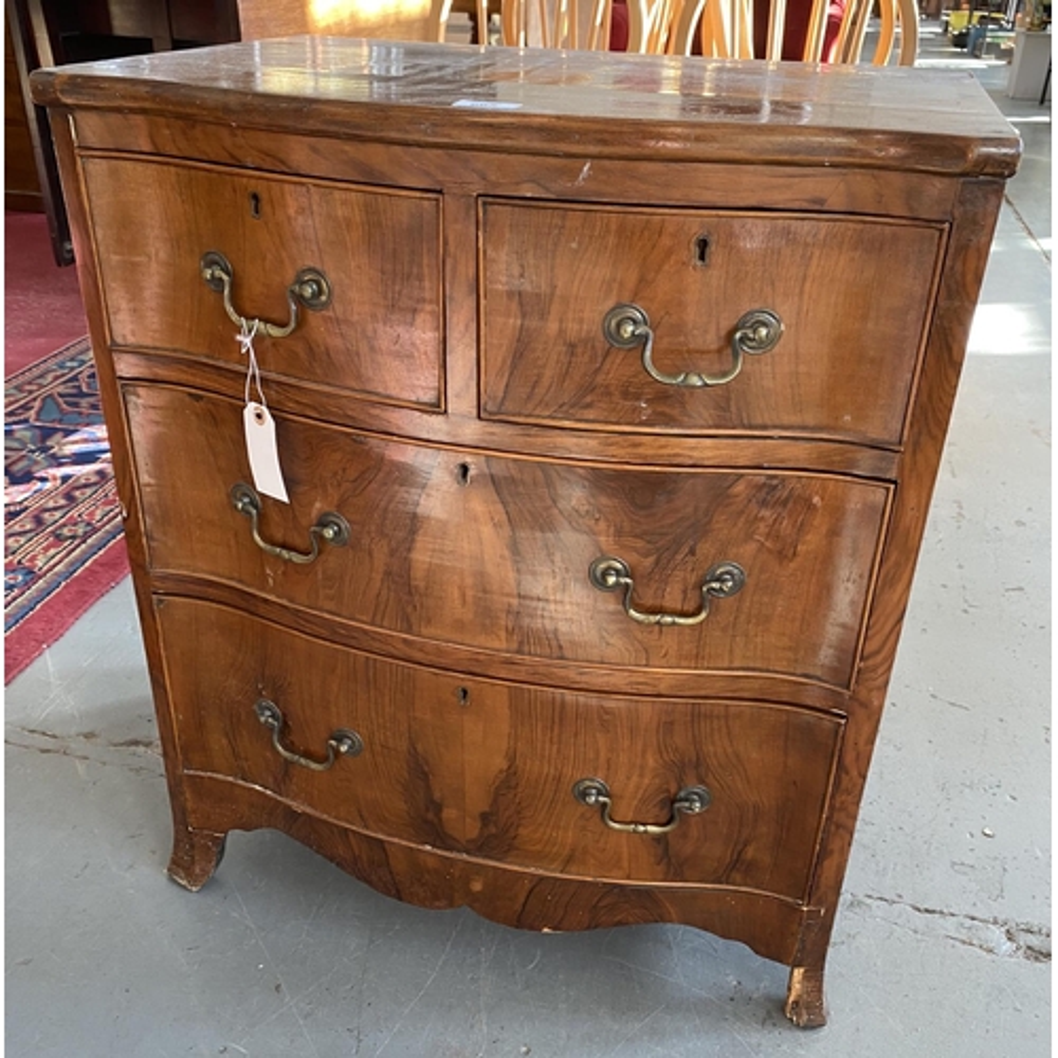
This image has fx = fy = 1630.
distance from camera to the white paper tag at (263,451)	116 centimeters.
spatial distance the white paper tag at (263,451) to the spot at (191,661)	23 centimeters.
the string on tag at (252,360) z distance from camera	114 centimeters.
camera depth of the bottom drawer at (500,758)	123 centimeters.
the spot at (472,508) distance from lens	113 centimeters.
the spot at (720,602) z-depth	114 centimeters.
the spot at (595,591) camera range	115 centimeters.
